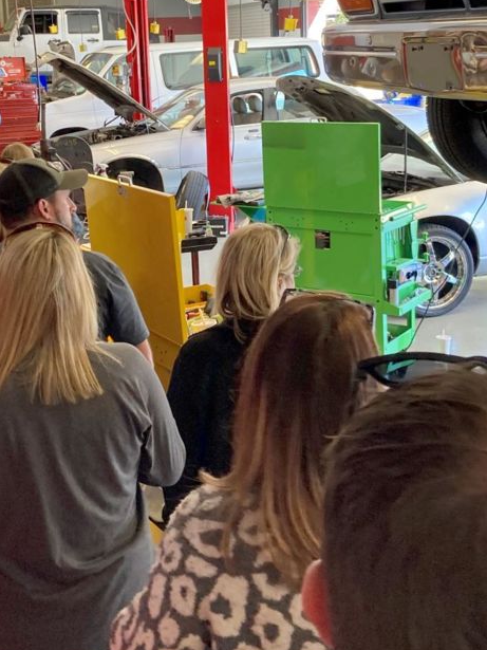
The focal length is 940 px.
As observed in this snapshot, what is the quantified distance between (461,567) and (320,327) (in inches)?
34.5

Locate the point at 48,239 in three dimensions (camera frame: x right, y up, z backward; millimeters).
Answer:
(-466, 204, -2220)

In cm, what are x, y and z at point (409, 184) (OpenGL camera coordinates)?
(129, 110, -732)

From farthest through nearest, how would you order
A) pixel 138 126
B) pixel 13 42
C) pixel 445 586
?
pixel 13 42 → pixel 138 126 → pixel 445 586

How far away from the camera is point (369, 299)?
5.40 m

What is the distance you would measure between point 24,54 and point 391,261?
12.4 meters

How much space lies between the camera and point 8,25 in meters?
18.5

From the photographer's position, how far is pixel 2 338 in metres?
2.15

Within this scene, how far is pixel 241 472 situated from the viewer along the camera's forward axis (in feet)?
4.99

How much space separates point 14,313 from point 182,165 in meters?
8.21

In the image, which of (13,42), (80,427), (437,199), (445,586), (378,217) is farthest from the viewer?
(13,42)

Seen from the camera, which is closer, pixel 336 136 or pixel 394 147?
pixel 336 136

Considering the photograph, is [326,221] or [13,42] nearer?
[326,221]

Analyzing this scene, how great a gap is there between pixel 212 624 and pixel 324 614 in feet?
2.37

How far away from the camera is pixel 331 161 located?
17.1ft

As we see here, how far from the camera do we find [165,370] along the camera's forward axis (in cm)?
436

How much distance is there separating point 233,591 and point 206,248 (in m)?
3.40

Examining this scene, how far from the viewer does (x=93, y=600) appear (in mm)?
2237

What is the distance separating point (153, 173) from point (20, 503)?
25.5 ft

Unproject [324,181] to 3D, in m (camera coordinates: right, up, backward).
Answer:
(0.46, 0.81, -5.28)

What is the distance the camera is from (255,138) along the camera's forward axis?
413 inches

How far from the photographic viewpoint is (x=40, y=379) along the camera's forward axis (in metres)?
2.09
